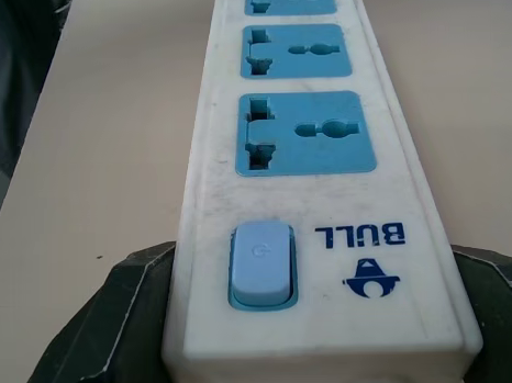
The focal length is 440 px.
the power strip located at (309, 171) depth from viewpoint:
9.7 centimetres.
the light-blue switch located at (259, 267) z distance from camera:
7.7 centimetres.
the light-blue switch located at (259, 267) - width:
1.2 centimetres.
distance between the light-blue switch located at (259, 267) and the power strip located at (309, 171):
2.9 centimetres.
